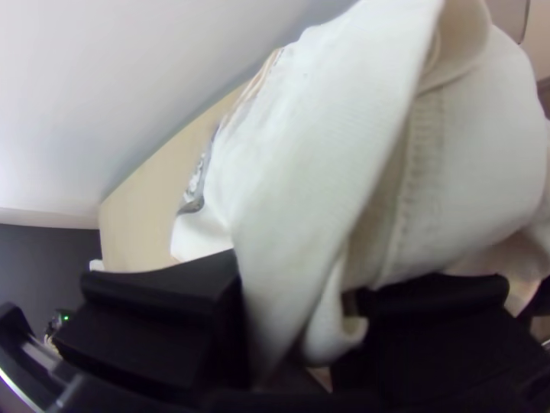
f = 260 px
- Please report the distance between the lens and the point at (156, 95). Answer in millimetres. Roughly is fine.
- 420 mm
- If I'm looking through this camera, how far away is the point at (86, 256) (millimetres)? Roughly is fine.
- 1489 mm
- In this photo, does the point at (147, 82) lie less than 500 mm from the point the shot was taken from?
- yes
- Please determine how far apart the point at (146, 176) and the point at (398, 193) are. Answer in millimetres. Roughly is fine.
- 600 mm
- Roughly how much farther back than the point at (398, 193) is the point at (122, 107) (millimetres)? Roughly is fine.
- 367 mm
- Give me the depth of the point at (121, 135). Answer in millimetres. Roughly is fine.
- 523 mm
